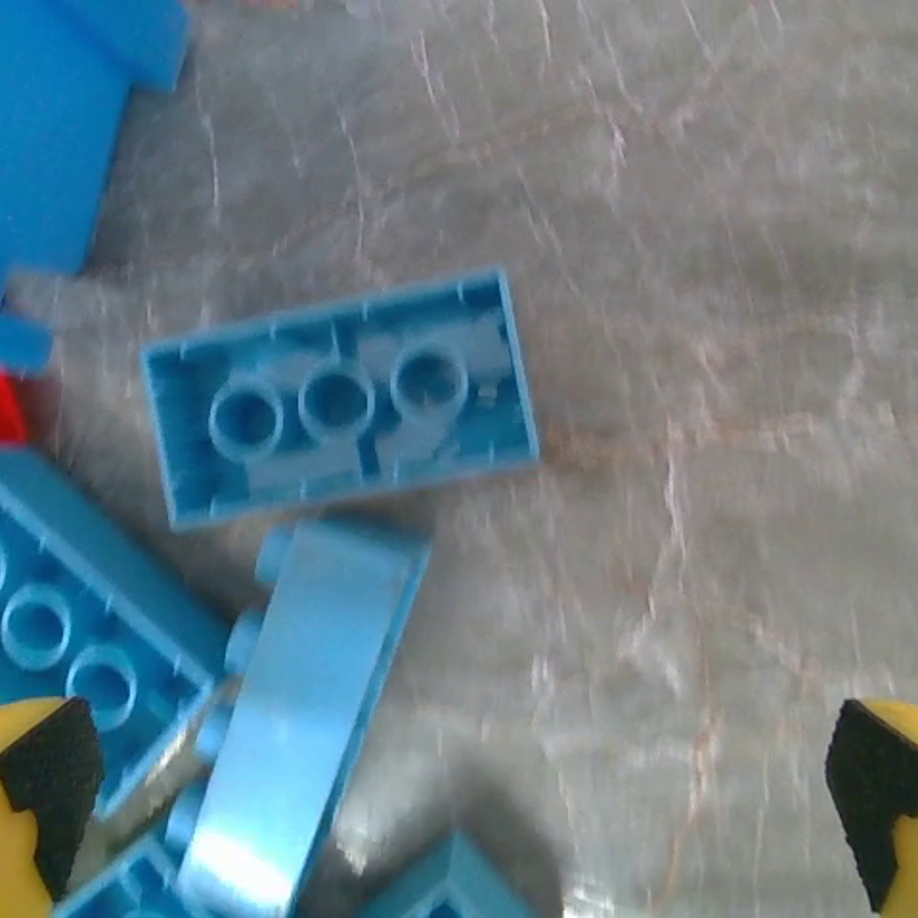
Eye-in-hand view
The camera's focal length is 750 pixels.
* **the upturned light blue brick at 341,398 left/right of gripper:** Left.
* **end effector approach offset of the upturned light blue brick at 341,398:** 5.2 cm.
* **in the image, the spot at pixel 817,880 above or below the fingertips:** Below.
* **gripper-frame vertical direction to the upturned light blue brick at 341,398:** Up.
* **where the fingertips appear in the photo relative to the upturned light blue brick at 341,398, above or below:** Below.
